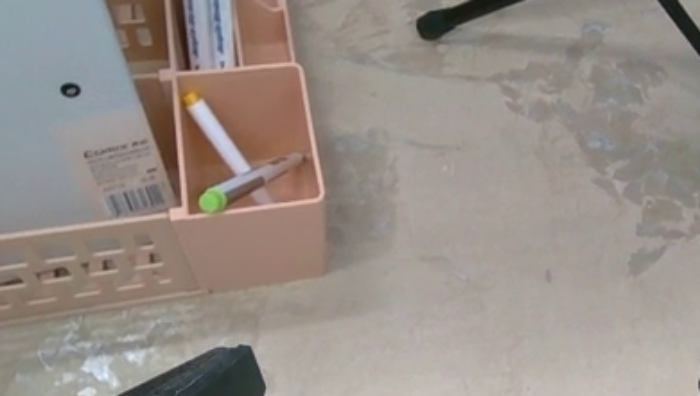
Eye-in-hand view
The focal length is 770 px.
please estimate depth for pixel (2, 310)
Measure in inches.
Its depth is about 16.8 in.
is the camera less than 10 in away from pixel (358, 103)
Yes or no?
no
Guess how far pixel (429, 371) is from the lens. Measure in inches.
It's about 16.8 in away.
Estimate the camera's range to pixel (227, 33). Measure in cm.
About 46.0 cm from the camera.
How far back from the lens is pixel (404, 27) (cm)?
54.7 cm or so.
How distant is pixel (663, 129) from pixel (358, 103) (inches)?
About 8.2 in, straight-line.
